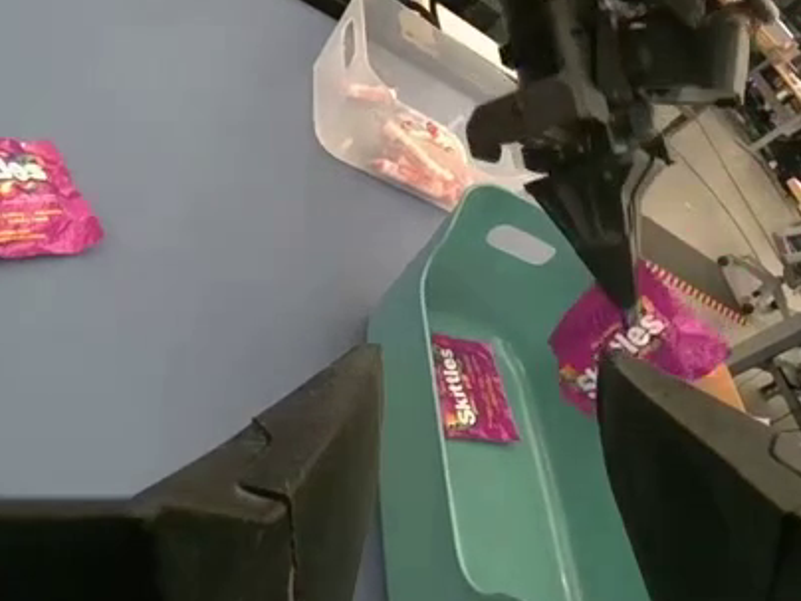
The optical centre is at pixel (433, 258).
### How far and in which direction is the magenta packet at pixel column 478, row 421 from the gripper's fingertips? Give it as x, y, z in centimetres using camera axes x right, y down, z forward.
[1.7, 9.1, 32.5]

